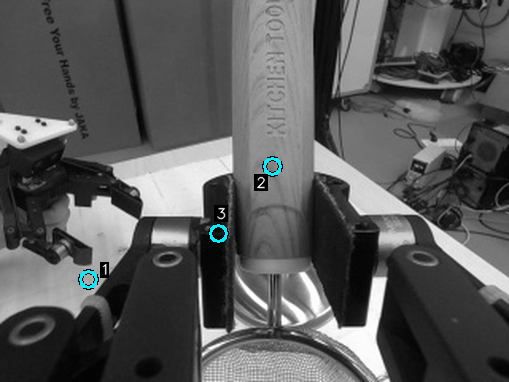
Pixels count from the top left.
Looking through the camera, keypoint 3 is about 7.5 cm away.
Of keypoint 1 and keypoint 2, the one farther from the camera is keypoint 1.
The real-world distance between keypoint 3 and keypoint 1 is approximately 39.8 cm.
